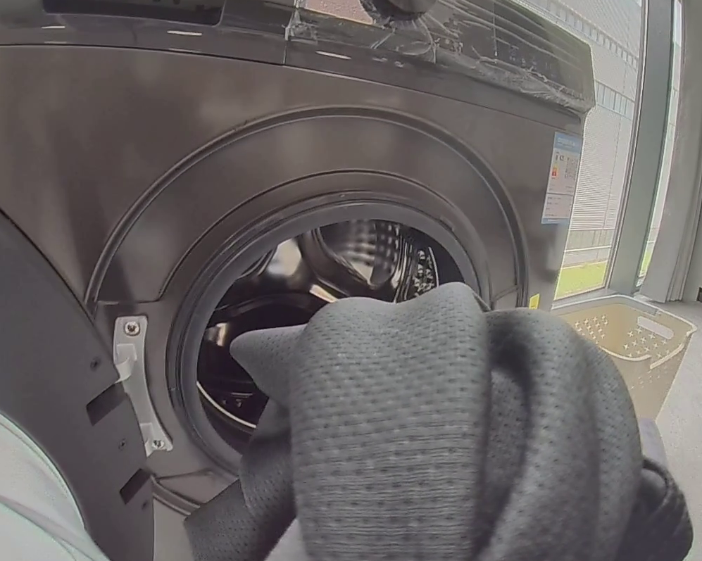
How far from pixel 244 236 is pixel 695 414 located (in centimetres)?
145.0

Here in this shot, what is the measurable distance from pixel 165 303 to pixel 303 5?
23.9cm

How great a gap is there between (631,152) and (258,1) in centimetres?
204.0

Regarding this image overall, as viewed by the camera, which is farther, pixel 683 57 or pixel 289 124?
pixel 683 57

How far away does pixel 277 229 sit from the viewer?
0.279 m

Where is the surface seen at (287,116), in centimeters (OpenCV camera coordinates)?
(-4.8, -11.7, 24.9)

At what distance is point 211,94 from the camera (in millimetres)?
222

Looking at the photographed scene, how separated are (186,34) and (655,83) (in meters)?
2.131

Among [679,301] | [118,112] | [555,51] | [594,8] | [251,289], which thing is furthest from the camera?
[679,301]

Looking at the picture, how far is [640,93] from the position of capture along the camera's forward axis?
4.404ft

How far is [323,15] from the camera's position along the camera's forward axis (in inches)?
8.67

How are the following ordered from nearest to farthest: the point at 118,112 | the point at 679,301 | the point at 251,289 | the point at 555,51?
the point at 118,112 < the point at 555,51 < the point at 251,289 < the point at 679,301

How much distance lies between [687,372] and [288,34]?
1.798 m

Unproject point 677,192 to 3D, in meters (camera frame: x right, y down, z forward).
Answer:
(1.667, -0.395, 1.397)

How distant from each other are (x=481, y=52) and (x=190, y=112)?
0.256 meters

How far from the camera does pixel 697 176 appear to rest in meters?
1.325

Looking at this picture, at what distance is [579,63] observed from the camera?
1.074 feet

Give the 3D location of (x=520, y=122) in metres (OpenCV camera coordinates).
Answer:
(0.177, -0.164, 0.334)

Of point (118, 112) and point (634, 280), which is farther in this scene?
point (634, 280)

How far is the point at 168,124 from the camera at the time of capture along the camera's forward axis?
220mm

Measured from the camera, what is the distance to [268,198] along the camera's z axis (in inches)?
10.65

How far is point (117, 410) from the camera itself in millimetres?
229

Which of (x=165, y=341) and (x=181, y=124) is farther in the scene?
(x=165, y=341)
